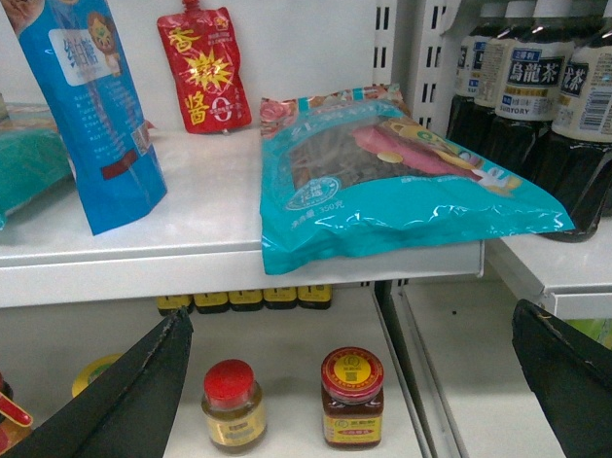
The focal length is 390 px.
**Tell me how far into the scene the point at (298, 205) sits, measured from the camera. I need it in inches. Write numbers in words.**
Eleven inches.

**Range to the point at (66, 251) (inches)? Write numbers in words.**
Eleven inches.

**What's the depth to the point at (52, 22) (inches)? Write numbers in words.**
Ten inches.

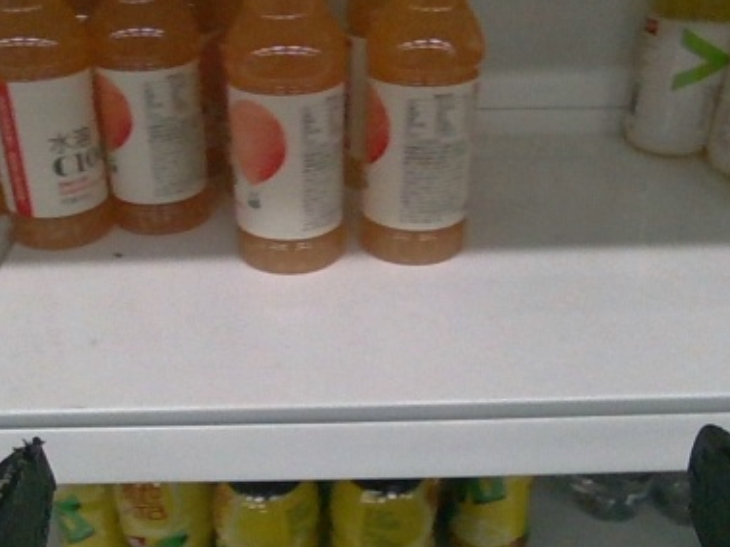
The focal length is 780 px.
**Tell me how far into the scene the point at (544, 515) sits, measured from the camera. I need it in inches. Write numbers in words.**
Twenty-seven inches.

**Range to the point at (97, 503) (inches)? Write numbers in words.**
Twenty inches.

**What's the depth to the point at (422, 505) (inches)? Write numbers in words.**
Eighteen inches.

